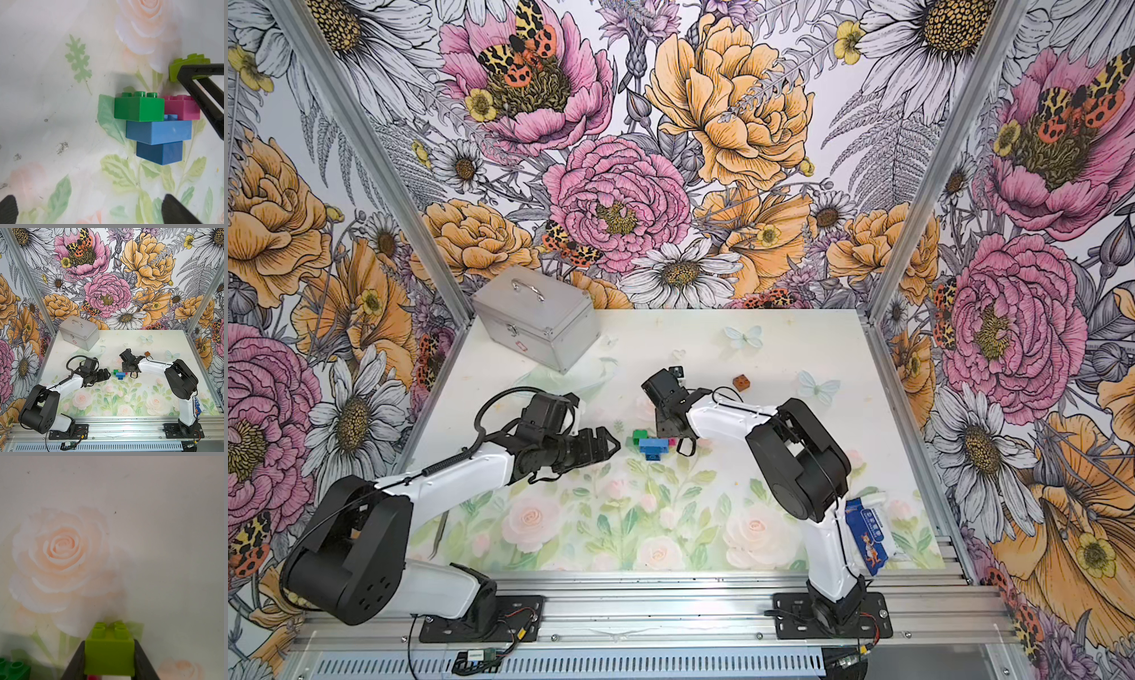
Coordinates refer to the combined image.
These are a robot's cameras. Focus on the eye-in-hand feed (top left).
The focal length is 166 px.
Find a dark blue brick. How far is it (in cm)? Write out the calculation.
Location: (159, 153)
Edges: (136, 153), (182, 153)
Size in pixels = 182 - 136 = 46 px
Physical size: about 4.6 cm
Depth = focal length * physical size / size in pixels = 166 * 4.6 / 46 = 16.6 cm
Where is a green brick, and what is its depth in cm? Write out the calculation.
Location: (138, 108)
Edges: (114, 106), (164, 107)
Size in pixels = sqrt((164 - 114)^2 + (107 - 106)^2) = 50 px
Physical size: about 4.5 cm
Depth = focal length * physical size / size in pixels = 166 * 4.5 / 50 = 14.9 cm
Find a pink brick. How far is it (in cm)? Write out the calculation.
Location: (182, 108)
Edges: (181, 94), (181, 120)
Size in pixels = 120 - 94 = 26 px
Physical size: about 2.6 cm
Depth = focal length * physical size / size in pixels = 166 * 2.6 / 26 = 16.6 cm
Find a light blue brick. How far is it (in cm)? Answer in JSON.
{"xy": [159, 130], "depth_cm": 14.9}
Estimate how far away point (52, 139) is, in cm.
13.1
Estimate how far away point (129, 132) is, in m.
0.17
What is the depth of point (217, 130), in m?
0.16
